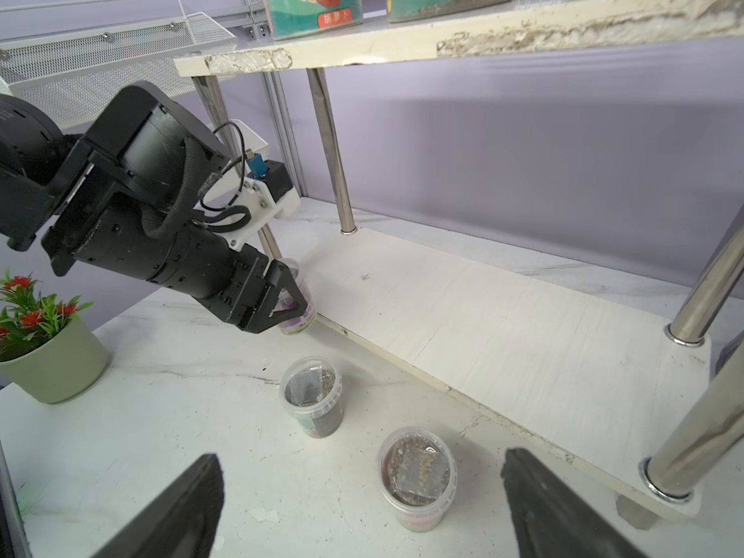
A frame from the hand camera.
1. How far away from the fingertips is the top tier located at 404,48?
18.5cm
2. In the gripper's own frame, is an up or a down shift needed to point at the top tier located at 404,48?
up
